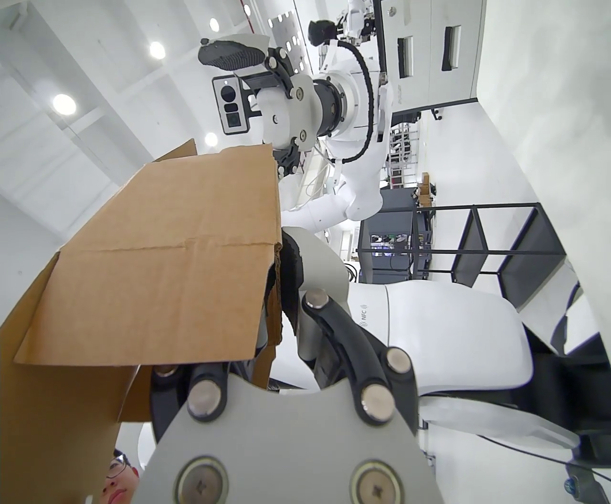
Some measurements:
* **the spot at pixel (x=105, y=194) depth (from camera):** 12.4 feet
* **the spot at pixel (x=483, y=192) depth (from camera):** 7.3 feet
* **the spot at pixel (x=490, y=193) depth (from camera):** 6.7 feet
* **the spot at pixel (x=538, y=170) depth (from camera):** 1.0 feet
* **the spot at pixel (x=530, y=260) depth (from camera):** 4.6 feet
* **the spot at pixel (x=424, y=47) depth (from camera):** 2.1 feet
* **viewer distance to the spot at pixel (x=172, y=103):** 14.0 feet
